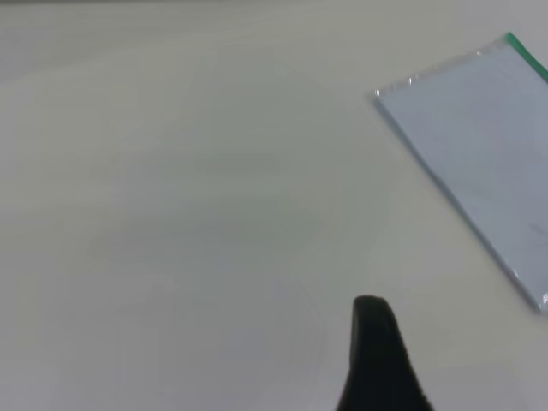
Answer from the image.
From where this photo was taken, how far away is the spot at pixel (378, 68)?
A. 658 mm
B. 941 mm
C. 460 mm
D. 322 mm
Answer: A
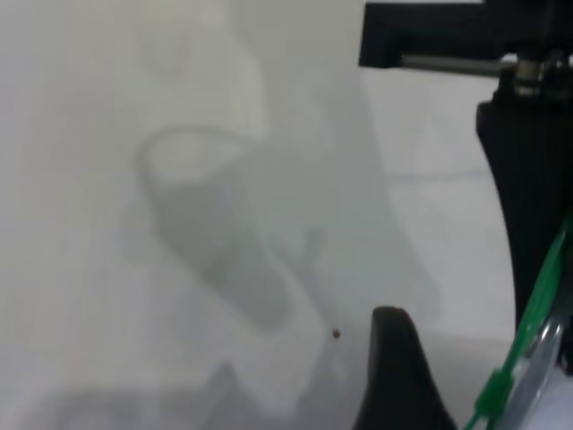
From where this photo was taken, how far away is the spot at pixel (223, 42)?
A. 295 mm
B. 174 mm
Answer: A
